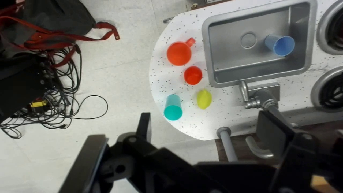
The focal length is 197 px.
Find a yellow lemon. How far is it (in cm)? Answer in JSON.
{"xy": [204, 99], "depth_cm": 51.7}
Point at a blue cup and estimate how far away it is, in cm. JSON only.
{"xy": [280, 44], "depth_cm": 47.0}
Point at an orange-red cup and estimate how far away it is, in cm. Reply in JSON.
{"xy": [179, 54], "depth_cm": 45.5}
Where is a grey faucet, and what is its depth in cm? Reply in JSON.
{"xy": [266, 97], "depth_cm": 47.3}
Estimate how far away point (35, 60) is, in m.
1.035
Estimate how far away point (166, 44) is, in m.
0.493
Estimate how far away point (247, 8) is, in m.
0.439
